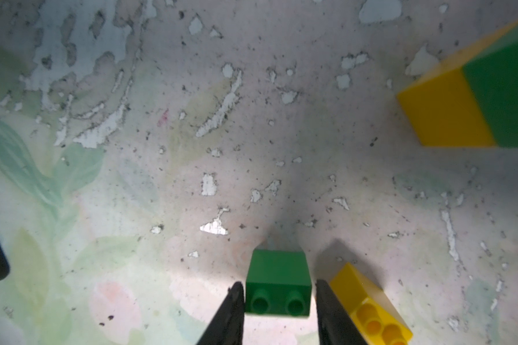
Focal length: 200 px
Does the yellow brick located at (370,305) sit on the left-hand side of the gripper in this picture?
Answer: nope
